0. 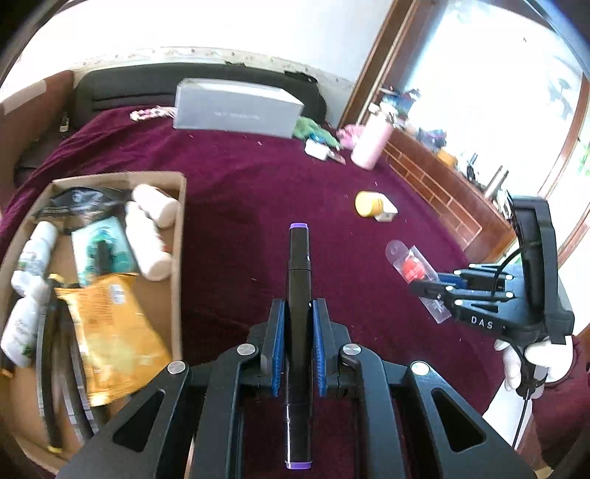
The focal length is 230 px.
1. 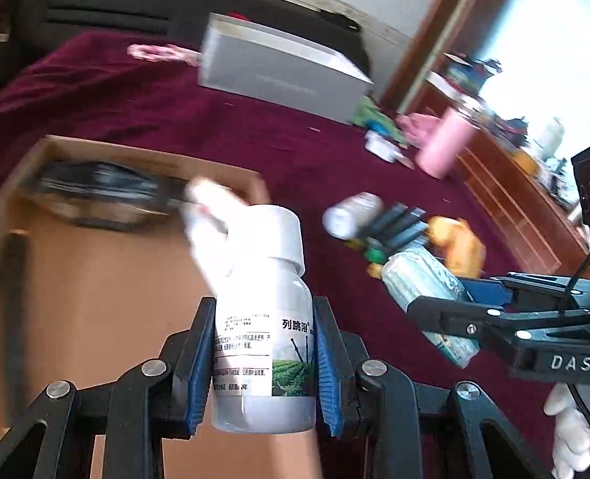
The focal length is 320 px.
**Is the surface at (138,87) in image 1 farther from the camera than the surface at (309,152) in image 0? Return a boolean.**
False

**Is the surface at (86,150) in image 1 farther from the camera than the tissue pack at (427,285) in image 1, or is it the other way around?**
The surface at (86,150) in image 1.

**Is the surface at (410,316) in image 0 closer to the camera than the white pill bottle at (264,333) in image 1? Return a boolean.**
False

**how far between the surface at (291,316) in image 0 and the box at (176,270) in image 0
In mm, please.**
96 millimetres.

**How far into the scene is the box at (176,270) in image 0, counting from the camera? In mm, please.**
150 millimetres.

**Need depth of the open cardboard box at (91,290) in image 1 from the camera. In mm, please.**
179 millimetres.

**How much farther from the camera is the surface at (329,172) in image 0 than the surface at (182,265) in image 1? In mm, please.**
218 millimetres.

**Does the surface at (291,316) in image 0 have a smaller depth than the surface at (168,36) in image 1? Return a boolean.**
True

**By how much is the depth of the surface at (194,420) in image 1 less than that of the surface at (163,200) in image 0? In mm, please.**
124 millimetres.

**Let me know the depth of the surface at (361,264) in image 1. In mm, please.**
326 millimetres.

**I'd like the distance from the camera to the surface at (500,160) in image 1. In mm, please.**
1009 millimetres.

